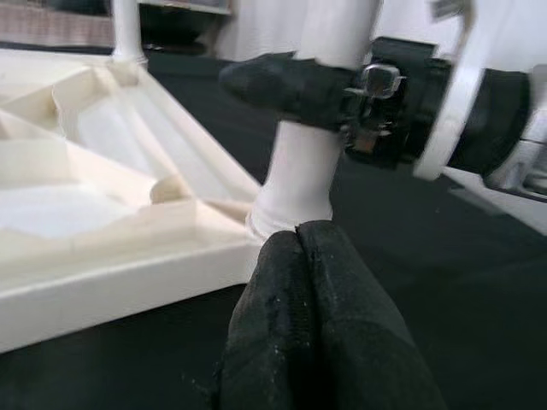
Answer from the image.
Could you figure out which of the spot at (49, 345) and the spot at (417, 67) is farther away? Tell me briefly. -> Looks like the spot at (49, 345).
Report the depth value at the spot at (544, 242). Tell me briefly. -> 0.443 m.
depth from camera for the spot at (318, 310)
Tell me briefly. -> 0.065 m.
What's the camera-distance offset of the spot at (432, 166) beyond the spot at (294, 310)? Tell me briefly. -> I'd say 0.108 m.
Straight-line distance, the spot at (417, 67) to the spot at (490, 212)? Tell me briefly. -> My estimate is 0.416 m.
